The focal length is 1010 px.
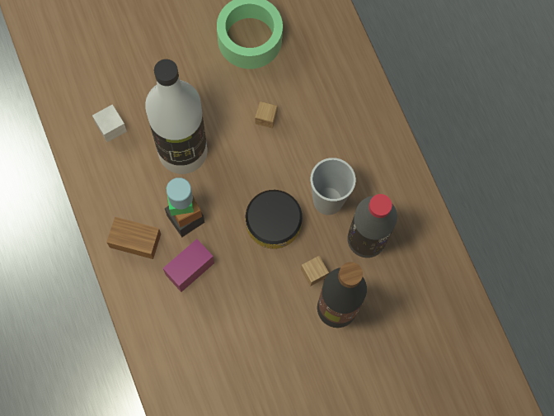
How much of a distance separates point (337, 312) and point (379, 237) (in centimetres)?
12.2

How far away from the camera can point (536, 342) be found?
2.143m

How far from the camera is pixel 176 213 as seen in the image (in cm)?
144.1

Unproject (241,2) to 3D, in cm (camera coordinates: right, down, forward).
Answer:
(-5.5, -32.3, 158.0)

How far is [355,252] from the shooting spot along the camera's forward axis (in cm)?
150.8

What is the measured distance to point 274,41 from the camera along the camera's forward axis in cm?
156.2

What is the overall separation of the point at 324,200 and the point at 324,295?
0.152 meters

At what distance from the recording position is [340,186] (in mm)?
1520

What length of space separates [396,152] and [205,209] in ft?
1.014

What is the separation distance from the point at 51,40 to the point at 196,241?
421 mm

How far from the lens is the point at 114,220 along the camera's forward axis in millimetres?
1491

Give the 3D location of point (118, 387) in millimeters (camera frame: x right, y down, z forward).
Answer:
(-331, 374, 2100)

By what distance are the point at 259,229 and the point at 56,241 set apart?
0.832m

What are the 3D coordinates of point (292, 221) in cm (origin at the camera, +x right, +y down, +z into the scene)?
(2.3, 2.0, 149.4)

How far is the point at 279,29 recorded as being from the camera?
5.145ft

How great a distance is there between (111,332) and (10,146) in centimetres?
48.1

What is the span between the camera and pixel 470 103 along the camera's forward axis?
7.535ft

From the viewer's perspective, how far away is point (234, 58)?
1.576 metres
